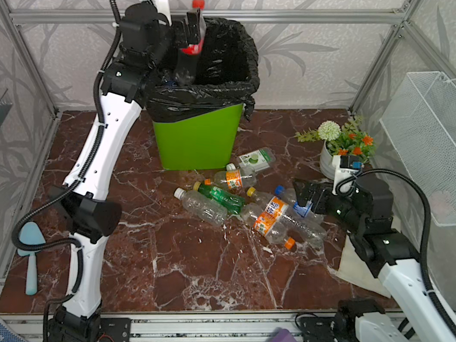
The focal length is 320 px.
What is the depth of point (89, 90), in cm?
121.4
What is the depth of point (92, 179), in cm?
52.0
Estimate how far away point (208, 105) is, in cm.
79.3
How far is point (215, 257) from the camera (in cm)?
87.8
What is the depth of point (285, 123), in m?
1.207
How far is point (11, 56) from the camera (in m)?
1.020
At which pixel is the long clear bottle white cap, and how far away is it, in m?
(196, 202), 0.919 m
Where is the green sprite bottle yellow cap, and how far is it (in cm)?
(233, 202), 91.5 cm
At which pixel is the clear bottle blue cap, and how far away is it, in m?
(290, 213), 0.918 m
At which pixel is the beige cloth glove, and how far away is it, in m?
(351, 264), 0.853 m
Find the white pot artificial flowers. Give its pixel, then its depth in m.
(348, 140), 0.957 m
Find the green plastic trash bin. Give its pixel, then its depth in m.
(206, 145), 0.997 m
